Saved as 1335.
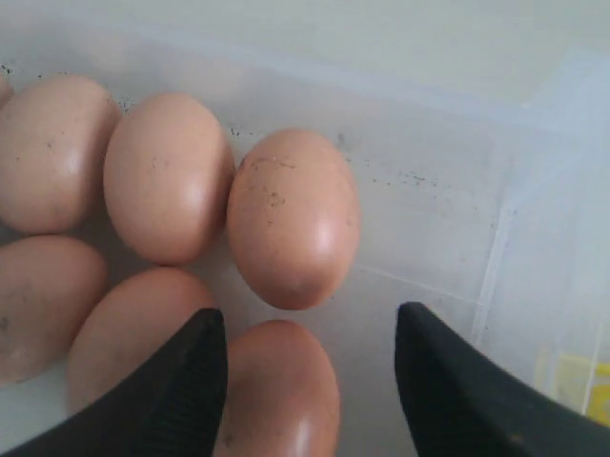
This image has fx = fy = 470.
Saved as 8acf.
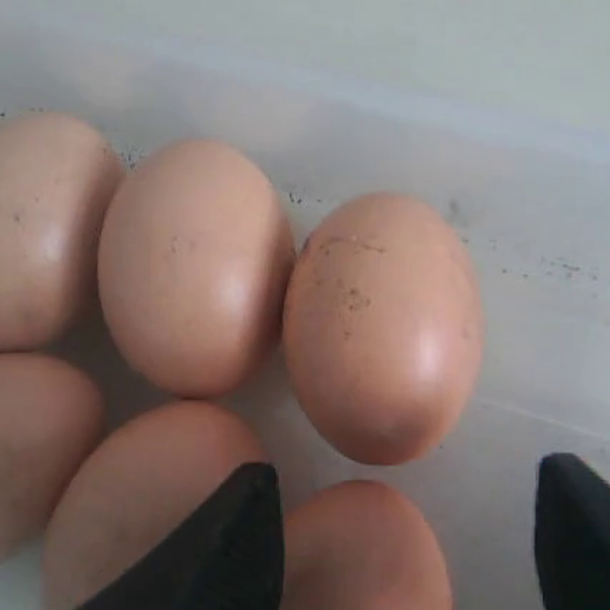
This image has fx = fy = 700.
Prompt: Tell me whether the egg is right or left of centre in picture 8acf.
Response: left

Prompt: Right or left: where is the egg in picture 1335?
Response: left

